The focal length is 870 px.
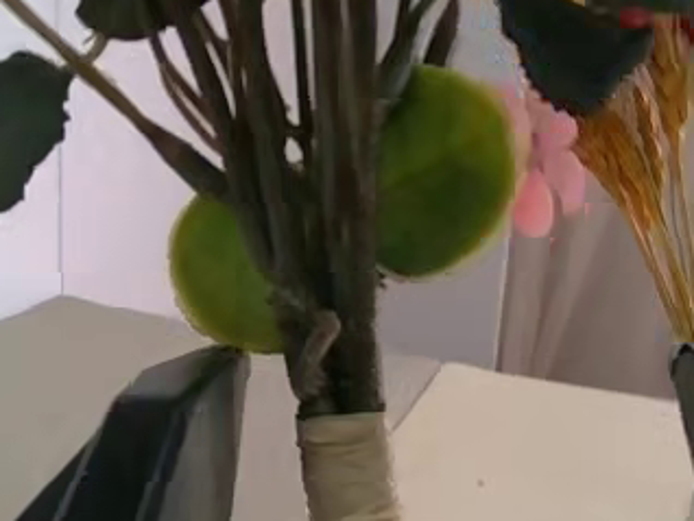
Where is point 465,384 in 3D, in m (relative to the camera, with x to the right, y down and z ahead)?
(0.099, 0.104, 0.706)

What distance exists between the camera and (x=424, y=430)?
60.9 centimetres

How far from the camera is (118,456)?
0.074 m

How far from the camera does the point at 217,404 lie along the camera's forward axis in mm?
101

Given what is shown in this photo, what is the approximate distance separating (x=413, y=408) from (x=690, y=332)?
41.1 centimetres

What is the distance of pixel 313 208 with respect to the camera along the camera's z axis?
102 millimetres

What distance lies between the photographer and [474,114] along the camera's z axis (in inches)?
4.24

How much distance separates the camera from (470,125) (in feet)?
0.354

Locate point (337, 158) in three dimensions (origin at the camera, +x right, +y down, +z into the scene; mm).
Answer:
(-1, -11, 98)

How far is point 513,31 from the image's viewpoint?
4.31 inches

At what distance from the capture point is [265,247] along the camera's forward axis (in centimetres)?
10.3

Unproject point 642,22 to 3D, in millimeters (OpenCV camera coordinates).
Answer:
(33, -27, 96)

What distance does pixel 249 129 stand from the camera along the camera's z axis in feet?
0.333

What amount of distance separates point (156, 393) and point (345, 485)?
0.088ft
